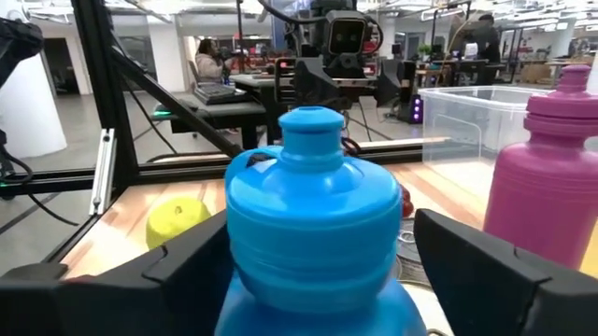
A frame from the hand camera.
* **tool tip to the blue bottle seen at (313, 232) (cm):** 5
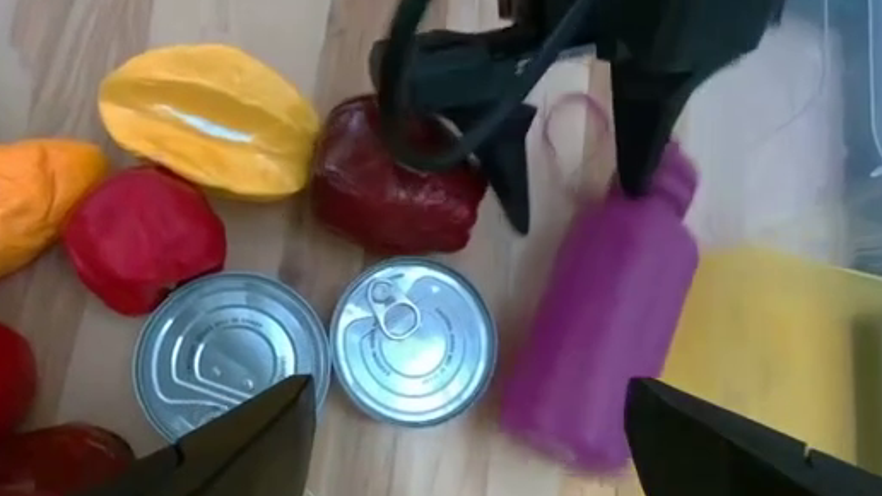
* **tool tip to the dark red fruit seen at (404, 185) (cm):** 17
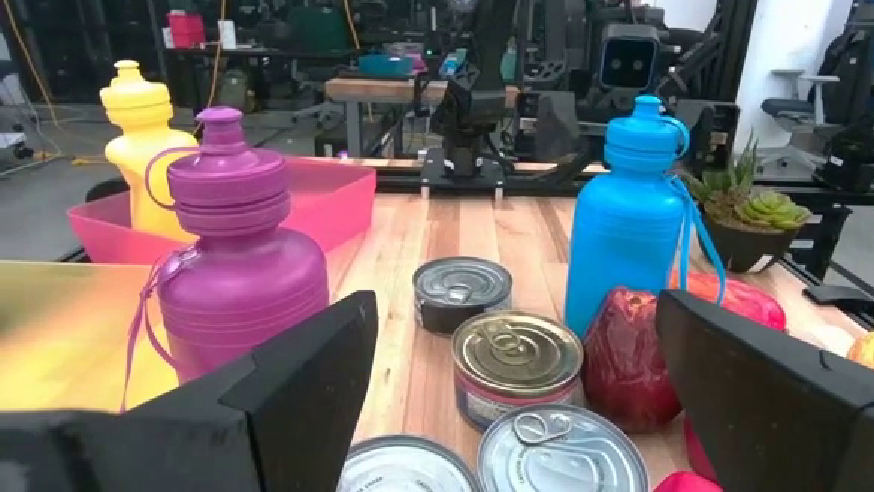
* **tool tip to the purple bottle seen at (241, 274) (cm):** 14
